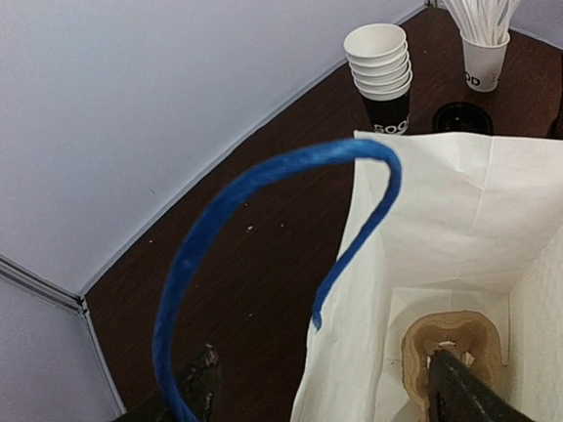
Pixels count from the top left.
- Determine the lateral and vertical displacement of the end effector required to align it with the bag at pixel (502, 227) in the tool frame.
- It's 13.5cm to the right and 2.6cm down in the gripper's frame.
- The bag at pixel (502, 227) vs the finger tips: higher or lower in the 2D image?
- The bag at pixel (502, 227) is higher in the 2D image.
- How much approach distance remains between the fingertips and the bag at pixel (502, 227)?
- It's 13.2cm.
